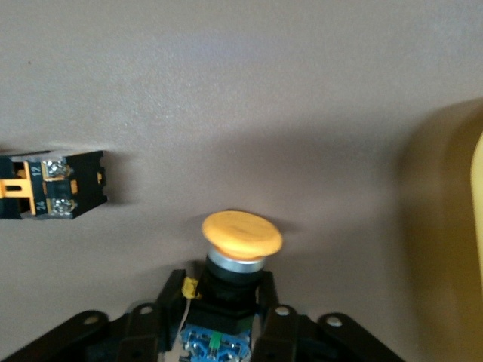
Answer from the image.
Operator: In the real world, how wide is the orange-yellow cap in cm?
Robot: Close to 4 cm.
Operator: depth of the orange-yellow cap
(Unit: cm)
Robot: 14 cm.
